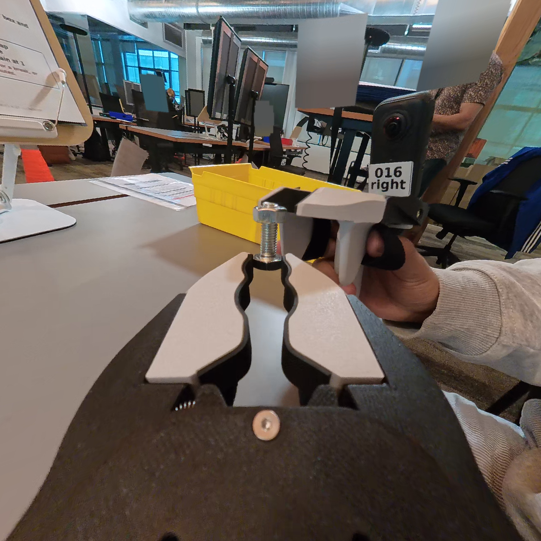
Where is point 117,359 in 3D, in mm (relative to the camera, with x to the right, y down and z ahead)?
(-46, 27, 68)

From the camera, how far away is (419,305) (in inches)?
8.22

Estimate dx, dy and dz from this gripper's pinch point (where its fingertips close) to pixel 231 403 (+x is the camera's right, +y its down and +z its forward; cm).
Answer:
(-2.8, 11.0, 2.8)

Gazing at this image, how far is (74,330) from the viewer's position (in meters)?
0.205

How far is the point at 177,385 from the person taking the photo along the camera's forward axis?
2.45 inches

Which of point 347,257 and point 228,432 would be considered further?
point 347,257

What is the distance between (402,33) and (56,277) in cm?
649.4

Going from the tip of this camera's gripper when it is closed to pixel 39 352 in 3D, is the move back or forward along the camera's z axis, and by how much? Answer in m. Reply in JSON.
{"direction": "forward", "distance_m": 0.038}

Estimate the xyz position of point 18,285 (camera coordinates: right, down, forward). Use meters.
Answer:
(-0.268, 0.016, 0.241)

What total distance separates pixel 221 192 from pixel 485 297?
0.371 m

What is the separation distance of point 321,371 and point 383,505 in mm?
29

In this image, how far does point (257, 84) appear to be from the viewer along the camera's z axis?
4.224 ft

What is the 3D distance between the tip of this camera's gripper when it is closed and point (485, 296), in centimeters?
21.7

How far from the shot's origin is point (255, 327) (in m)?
0.244

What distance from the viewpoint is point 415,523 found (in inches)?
1.48

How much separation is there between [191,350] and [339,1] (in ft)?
18.681

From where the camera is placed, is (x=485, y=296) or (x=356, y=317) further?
(x=485, y=296)

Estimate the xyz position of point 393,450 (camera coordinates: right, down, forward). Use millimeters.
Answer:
(25, 37, 46)

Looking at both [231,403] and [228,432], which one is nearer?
[228,432]

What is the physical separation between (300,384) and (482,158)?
6.608 m

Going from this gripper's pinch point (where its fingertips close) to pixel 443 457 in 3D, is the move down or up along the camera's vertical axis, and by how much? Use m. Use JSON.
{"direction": "down", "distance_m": 0.049}

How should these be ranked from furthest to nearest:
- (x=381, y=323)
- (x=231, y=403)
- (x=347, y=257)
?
(x=231, y=403) > (x=347, y=257) > (x=381, y=323)

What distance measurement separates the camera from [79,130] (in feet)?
1.097

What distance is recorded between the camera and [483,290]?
0.214m

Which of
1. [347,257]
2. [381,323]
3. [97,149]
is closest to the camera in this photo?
[381,323]

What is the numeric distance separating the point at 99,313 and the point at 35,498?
0.222 metres

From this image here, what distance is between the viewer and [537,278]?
0.225 meters
